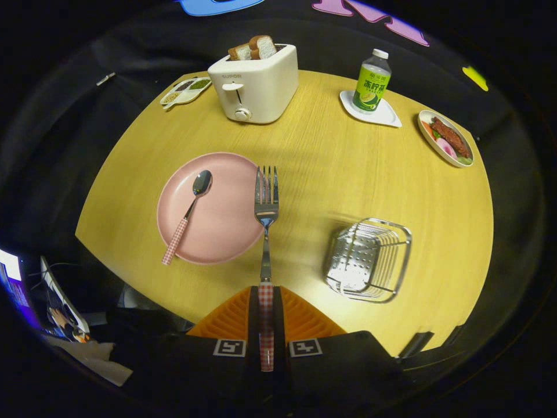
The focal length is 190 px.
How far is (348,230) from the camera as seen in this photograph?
0.27m

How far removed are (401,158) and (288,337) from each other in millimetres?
395

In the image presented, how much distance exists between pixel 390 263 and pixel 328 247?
0.11 meters

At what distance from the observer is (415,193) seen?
11.27 inches

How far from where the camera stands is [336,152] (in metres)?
0.33

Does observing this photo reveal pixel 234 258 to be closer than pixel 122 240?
Yes

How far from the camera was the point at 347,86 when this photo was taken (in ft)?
1.36

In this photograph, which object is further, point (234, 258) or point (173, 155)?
point (173, 155)

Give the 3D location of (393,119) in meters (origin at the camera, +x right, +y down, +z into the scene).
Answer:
(0.276, -0.246, 0.342)

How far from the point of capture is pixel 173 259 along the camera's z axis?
11.35 inches

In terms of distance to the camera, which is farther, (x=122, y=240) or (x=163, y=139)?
(x=163, y=139)

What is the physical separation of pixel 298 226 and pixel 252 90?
27.3 cm

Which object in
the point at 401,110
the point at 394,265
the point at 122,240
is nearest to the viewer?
the point at 394,265

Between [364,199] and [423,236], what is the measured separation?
0.442 ft

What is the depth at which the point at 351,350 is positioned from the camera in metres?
0.05

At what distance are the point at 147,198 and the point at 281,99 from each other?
0.36 metres

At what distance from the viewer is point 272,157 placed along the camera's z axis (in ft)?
1.10

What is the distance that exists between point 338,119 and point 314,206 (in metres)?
0.24

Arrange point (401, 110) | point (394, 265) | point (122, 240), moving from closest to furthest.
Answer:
point (394, 265) < point (122, 240) < point (401, 110)

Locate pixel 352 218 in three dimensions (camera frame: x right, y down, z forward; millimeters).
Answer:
(117, 16, 286)

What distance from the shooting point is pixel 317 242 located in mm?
278

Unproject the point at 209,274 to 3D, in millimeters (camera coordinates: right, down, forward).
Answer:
(-112, 122, 276)

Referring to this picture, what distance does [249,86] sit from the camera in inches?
9.98
